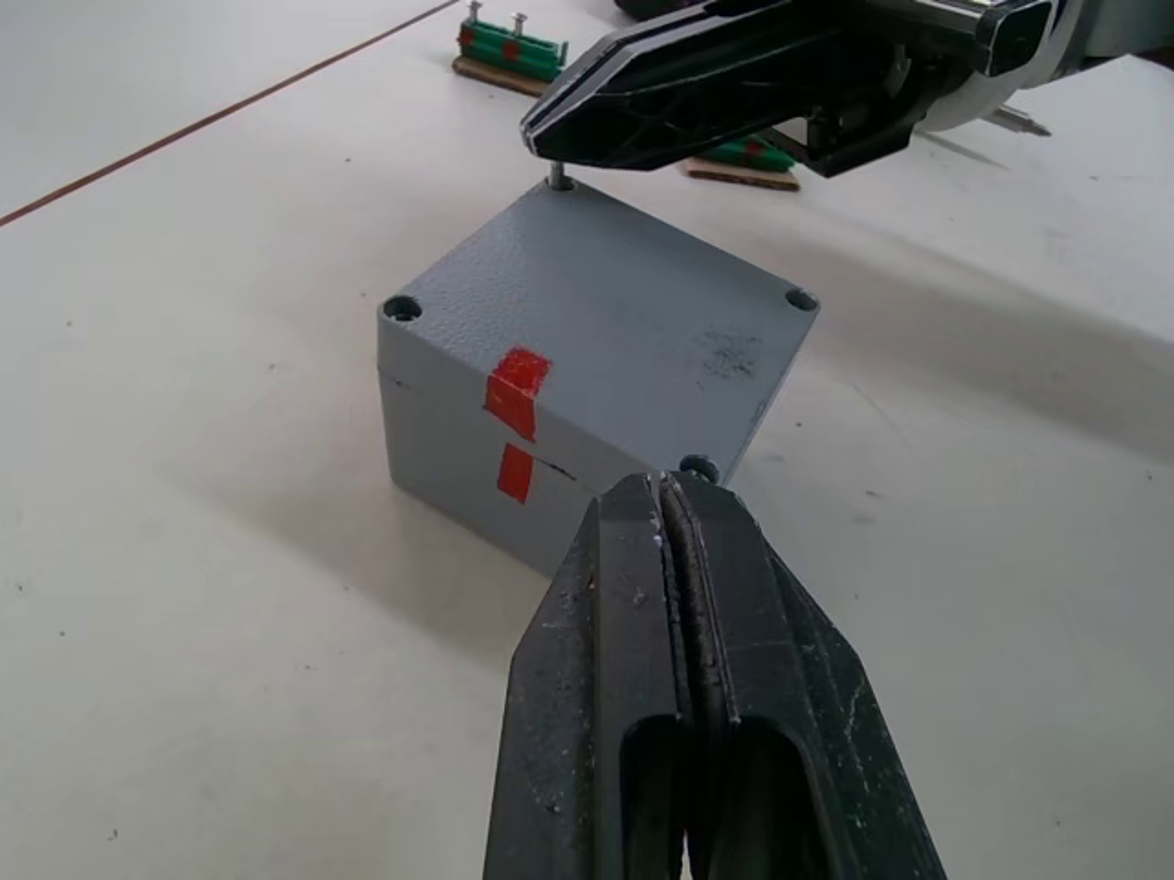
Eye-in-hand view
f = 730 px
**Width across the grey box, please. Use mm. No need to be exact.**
77 millimetres

